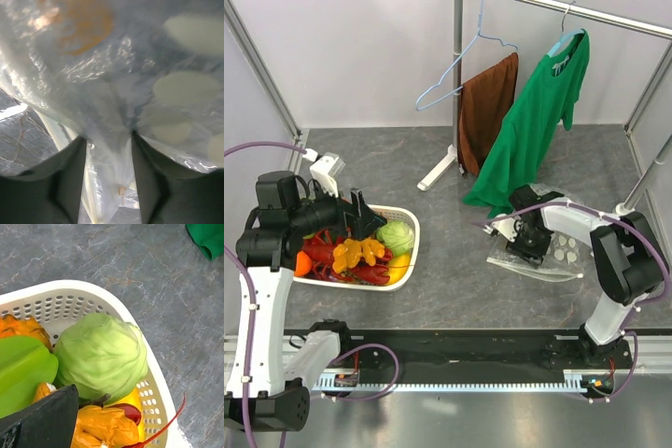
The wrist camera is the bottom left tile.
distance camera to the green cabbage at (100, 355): 28.1 centimeters
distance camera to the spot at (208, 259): 50.3 centimeters
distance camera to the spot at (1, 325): 33.2 centimeters
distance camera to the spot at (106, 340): 28.5 centimeters
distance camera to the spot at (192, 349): 46.1 centimeters
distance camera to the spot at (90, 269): 46.1 centimeters
